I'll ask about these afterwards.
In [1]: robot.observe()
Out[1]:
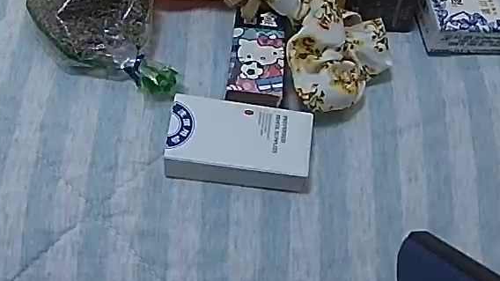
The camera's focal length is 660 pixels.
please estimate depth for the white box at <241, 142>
27.1 cm

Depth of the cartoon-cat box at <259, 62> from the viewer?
28.6 cm

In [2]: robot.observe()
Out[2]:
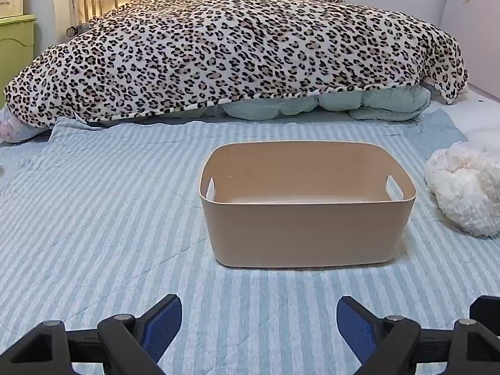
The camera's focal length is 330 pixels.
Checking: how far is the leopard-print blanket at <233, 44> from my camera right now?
83.8 cm

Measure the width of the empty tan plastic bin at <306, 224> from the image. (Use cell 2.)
27.4 cm

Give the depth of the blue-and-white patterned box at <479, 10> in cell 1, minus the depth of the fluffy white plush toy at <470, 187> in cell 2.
-19.6 cm

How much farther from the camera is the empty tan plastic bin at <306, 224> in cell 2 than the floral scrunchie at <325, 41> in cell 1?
12.5 cm

